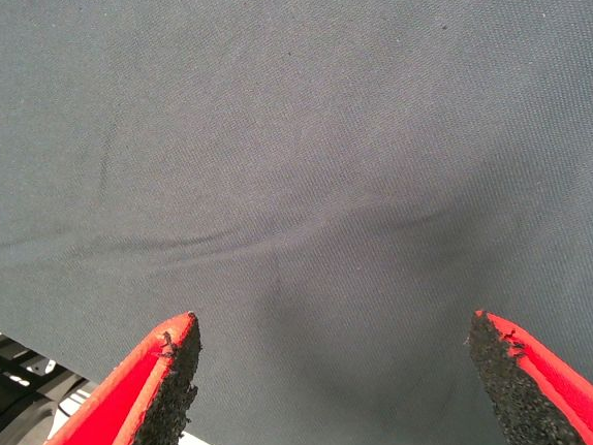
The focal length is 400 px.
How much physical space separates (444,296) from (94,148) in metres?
0.142

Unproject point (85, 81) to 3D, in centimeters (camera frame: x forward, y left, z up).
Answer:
(14.5, 7.7, 5.1)

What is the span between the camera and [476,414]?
0.506 feet

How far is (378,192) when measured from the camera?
0.461ft

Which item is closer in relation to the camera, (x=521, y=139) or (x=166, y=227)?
(x=521, y=139)

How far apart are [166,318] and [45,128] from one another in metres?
0.087

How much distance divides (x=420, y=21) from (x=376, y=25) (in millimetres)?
14

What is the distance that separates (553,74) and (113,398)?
5.84 inches

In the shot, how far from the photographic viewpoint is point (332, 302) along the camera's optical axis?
0.499ft

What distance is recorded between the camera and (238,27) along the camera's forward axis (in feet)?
0.442

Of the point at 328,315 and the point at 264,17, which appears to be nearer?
the point at 264,17

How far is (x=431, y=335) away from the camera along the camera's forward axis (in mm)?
149

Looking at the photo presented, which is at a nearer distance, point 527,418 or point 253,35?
point 527,418

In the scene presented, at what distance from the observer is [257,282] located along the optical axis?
155mm

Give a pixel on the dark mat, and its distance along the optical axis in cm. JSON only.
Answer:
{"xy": [298, 136], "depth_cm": 14.0}

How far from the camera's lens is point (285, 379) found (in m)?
0.163

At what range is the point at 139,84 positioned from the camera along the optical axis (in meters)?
0.143

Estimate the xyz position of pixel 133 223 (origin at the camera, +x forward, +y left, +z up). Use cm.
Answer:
(15.6, 6.3, 0.0)
